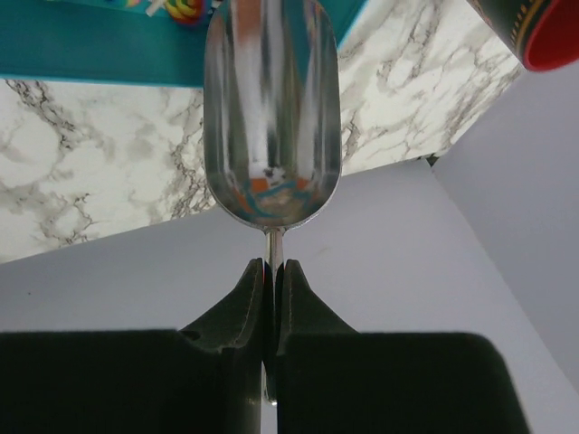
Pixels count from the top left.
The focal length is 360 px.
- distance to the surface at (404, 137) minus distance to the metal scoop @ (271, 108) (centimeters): 33.4
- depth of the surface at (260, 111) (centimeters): 13.3
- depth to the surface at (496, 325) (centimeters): 50.2
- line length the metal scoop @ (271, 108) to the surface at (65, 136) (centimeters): 19.1
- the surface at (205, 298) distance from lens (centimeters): 44.4
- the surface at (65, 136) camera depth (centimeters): 24.8
